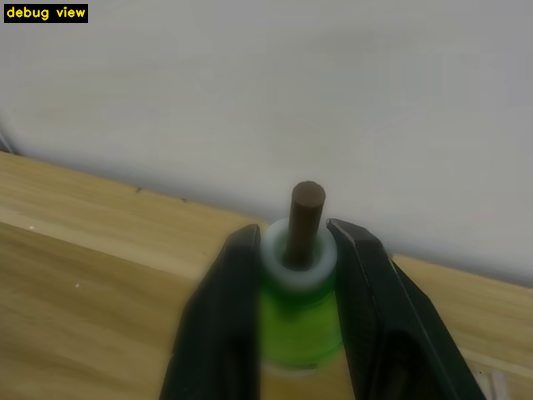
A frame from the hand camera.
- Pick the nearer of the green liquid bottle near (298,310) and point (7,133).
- The green liquid bottle near (298,310) is nearer.
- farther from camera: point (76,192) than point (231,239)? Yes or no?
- Yes.
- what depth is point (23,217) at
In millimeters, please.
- Approximately 208 mm.
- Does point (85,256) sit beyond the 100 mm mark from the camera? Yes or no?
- Yes.
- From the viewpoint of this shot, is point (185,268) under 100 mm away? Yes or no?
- No.
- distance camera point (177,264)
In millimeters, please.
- The depth is 191 mm.
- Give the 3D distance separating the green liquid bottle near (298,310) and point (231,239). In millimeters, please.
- ~26 mm
